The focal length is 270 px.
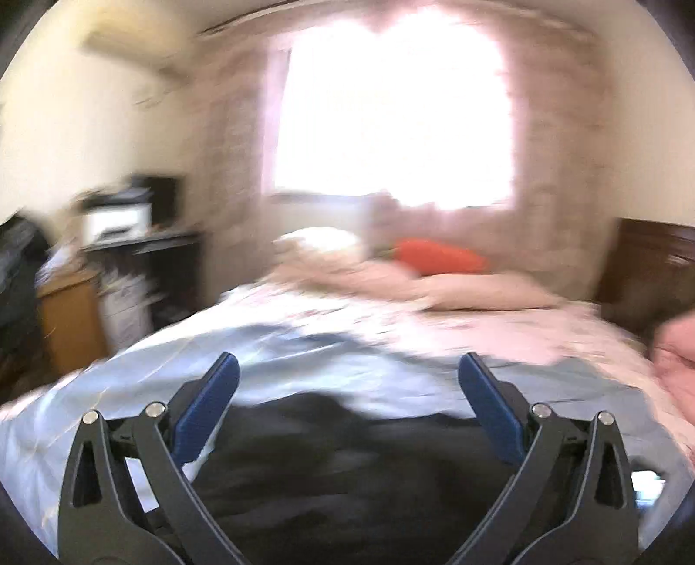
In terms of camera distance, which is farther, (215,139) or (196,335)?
(215,139)

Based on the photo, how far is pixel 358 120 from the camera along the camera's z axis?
4.401ft

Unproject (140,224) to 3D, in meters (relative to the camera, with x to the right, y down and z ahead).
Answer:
(-1.190, -0.324, 1.168)

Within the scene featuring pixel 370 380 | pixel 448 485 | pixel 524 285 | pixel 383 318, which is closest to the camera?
pixel 448 485

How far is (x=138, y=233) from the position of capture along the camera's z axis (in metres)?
1.171

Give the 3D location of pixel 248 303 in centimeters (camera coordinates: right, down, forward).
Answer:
(-35.9, 7.8, 92.5)

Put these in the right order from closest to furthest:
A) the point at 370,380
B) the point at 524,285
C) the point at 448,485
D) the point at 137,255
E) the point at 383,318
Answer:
1. the point at 448,485
2. the point at 370,380
3. the point at 383,318
4. the point at 524,285
5. the point at 137,255

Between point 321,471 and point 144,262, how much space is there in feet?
5.932

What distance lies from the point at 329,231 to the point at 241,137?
89.1 centimetres

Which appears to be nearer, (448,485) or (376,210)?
(448,485)

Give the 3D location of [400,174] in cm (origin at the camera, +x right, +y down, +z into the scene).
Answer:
(28.6, -57.6, 133.6)

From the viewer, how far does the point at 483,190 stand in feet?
4.095

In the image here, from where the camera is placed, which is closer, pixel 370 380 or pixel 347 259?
pixel 370 380

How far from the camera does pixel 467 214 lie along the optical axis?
1.303 m

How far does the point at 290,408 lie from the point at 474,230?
1.340 meters

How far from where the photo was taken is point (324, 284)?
1.154 m

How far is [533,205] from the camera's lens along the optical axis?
1186 millimetres

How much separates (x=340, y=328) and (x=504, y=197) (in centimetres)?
114.4

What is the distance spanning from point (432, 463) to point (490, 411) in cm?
19.1

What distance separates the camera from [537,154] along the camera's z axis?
3.618ft

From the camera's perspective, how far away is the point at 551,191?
113.0cm

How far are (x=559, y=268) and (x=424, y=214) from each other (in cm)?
87.9

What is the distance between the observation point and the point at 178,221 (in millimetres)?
1723
